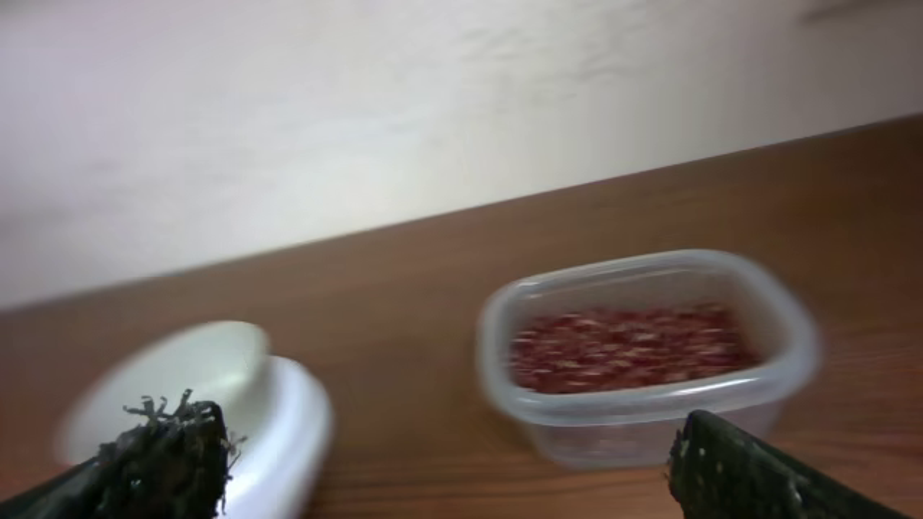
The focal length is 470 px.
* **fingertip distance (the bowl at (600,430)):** 15.8 cm.
